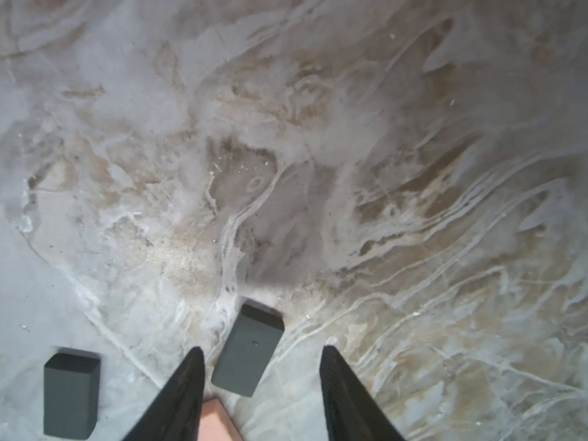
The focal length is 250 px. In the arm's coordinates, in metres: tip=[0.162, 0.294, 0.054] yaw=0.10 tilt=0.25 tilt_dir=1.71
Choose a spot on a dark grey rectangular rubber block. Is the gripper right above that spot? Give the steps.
Dark grey rectangular rubber block: at (258, 328)
Spot straight below the gripper: (266, 302)
Offset right in the image: about -0.005 m
Offset up in the image: about -0.009 m
Image right, in the arm's axes = (cos(yaw), sin(yaw)) = (cos(0.10), sin(0.10)) = (0.995, 0.100)
Image up, in the arm's axes = (-sin(yaw), cos(yaw)) = (-0.100, 0.995)
Move = offset right * image right + offset up * image up = -0.005 * (0.995, 0.100) + (-0.009) * (-0.100, 0.995) = (-0.004, -0.009) m
Goal = tip + move = (0.162, 0.294) + (-0.004, -0.009) = (0.158, 0.285) m
Length of the move = sqrt((-0.004)^2 + (-0.009)^2) = 0.010 m
Lined up (within 0.02 m)? 0.010 < 0.02, so yes
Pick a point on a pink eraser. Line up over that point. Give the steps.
Pink eraser: at (216, 425)
Spot straight below the gripper: (266, 302)
Offset right in the image: about -0.029 m
Offset up in the image: about -0.067 m
Image right, in the arm's axes = (cos(yaw), sin(yaw)) = (cos(0.10), sin(0.10)) = (0.995, 0.100)
Image up, in the arm's axes = (-sin(yaw), cos(yaw)) = (-0.100, 0.995)
Move = offset right * image right + offset up * image up = -0.029 * (0.995, 0.100) + (-0.067) * (-0.100, 0.995) = (-0.022, -0.070) m
Goal = tip + move = (0.162, 0.294) + (-0.022, -0.070) = (0.140, 0.224) m
Length of the move = sqrt((-0.022)^2 + (-0.070)^2) = 0.073 m
Lined up already (within 0.02 m)? 0.073 >= 0.02, so no
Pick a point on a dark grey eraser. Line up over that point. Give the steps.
Dark grey eraser: at (71, 372)
Spot straight below the gripper: (266, 302)
Offset right in the image: about -0.103 m
Offset up in the image: about -0.032 m
Image right, in the arm's axes = (cos(yaw), sin(yaw)) = (cos(0.10), sin(0.10)) = (0.995, 0.100)
Image up, in the arm's axes = (-sin(yaw), cos(yaw)) = (-0.100, 0.995)
Move = offset right * image right + offset up * image up = -0.103 * (0.995, 0.100) + (-0.032) * (-0.100, 0.995) = (-0.099, -0.042) m
Goal = tip + move = (0.162, 0.294) + (-0.099, -0.042) = (0.063, 0.252) m
Length of the move = sqrt((-0.099)^2 + (-0.042)^2) = 0.108 m
Lined up already (within 0.02 m)? 0.108 >= 0.02, so no
